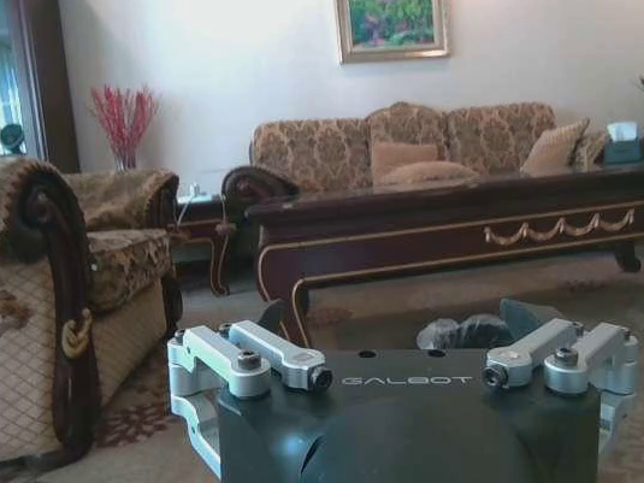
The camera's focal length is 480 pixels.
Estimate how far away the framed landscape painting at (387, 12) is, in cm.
349.5
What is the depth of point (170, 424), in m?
1.158
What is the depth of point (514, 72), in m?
3.533
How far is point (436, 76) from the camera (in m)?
3.452
